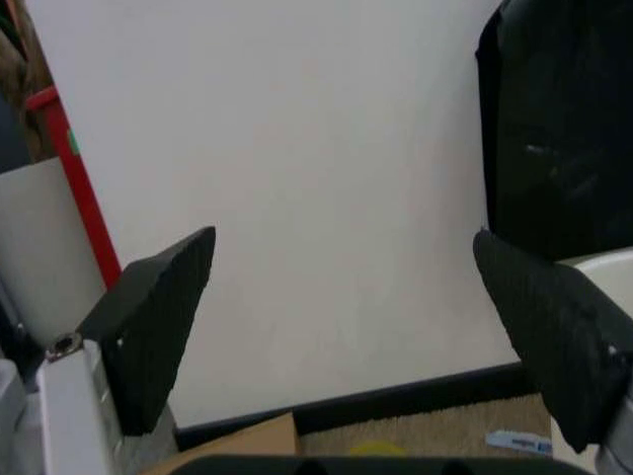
[request] Distance, the spot at pixel (1,254) to the spot at pixel (62,207), in mm?
[reply] 185 millimeters
[request] Check: the spot at pixel (522,77) nearer than 600 millimeters to camera? Answer yes or no.
[reply] Yes
[request] Which is farther out, the spot at pixel (62,207) or the spot at pixel (462,31)?
[reply] The spot at pixel (62,207)
